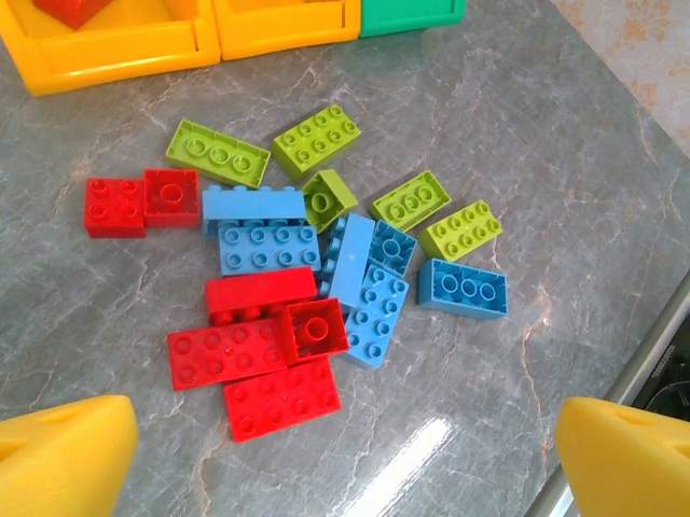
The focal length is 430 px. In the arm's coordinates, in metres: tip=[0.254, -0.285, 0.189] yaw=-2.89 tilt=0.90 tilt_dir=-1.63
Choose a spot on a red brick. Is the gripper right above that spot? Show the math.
Red brick: pixel (283, 400)
Where the gripper would land: (246, 425)
Error right in the picture ≈ 0.019 m
Error up in the picture ≈ 0.014 m
Picture right, in the arm's axes = (cos(yaw), sin(yaw)) = (cos(-2.89), sin(-2.89)) = (-0.969, -0.249)
Picture up, in the arm's axes = (-sin(yaw), cos(yaw)) = (0.249, -0.969)
Move = error right · picture right + error up · picture up = 0.019 · (-0.969, -0.249) + 0.014 · (0.249, -0.969) = (-0.015, -0.018) m
Goal = tip + move = (0.254, -0.285) + (-0.015, -0.018) = (0.239, -0.303) m
Length of the move = √((-0.015)² + (-0.018)²) = 0.023 m
Lined up (within 0.02 m)? 0.023 ≥ 0.02, so no
